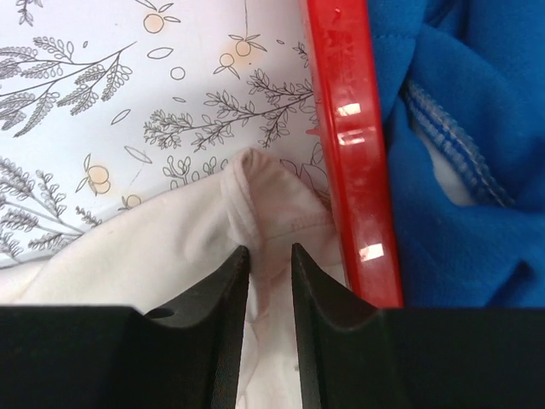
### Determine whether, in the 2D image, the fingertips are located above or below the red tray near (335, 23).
Below.

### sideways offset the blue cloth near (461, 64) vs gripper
5 cm to the right.

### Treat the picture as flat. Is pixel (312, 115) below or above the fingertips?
Above.

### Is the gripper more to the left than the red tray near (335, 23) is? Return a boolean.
True

